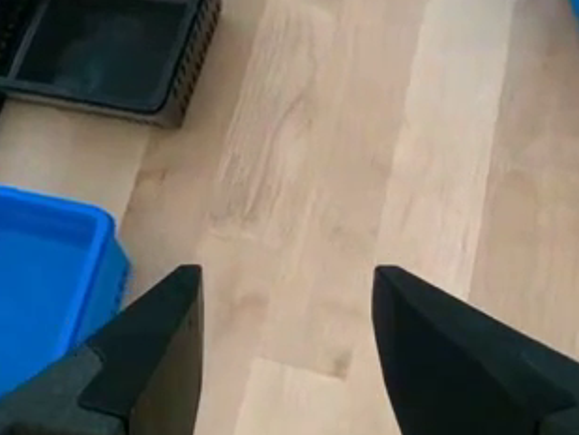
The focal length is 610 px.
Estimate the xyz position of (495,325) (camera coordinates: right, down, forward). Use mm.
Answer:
(27, 14, 83)

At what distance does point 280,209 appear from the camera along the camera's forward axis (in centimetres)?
32.5

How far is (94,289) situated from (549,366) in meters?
0.236

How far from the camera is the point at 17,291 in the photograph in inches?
12.99

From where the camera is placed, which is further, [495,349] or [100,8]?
[100,8]

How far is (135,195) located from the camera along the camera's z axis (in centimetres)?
34.3

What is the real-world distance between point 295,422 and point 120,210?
5.89 inches

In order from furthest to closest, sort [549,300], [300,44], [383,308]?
[300,44] → [549,300] → [383,308]

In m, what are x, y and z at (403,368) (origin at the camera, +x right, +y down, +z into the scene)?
(0.017, 0.022, 0.092)

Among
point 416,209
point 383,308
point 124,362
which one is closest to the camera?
point 124,362

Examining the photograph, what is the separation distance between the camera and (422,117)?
326 millimetres

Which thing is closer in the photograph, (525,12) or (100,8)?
(525,12)

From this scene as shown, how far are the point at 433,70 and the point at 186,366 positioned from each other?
0.281 m

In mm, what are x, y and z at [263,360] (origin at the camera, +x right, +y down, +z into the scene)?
(-14, 70, 302)

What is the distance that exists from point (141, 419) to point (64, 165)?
0.321m

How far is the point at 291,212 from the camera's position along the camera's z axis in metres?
0.323

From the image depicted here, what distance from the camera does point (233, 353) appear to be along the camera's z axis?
306 mm

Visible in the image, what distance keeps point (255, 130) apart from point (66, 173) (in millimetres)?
119

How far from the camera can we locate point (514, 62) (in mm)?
327

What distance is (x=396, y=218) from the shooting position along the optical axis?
1.025ft

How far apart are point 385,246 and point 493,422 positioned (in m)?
0.242

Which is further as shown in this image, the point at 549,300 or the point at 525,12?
the point at 525,12

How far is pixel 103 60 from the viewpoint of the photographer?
36.6cm
